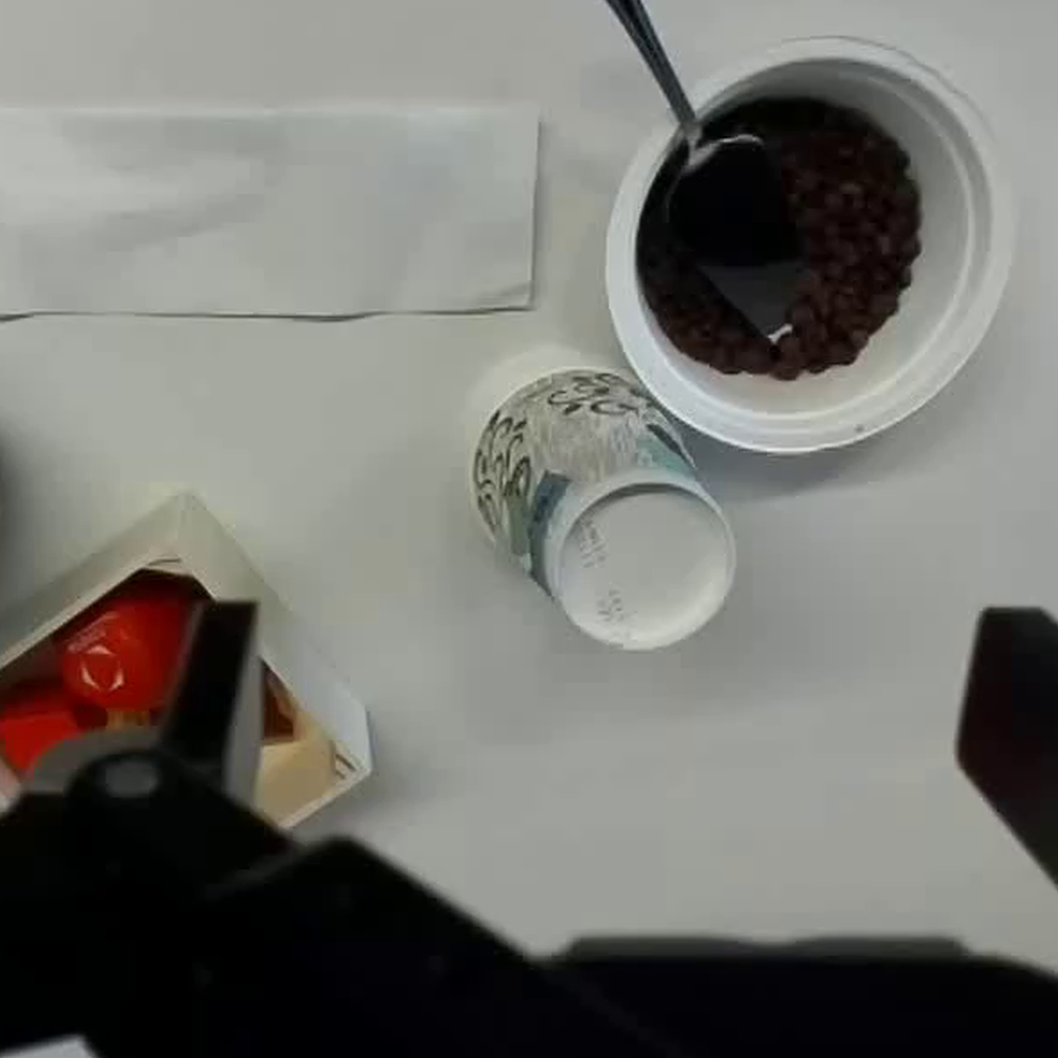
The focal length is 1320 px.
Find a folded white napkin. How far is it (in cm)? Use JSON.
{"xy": [250, 218], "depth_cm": 53.7}
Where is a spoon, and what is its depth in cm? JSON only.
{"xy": [620, 2], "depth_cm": 49.6}
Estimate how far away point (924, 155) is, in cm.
51.3
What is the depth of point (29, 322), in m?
0.546
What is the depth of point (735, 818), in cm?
63.5
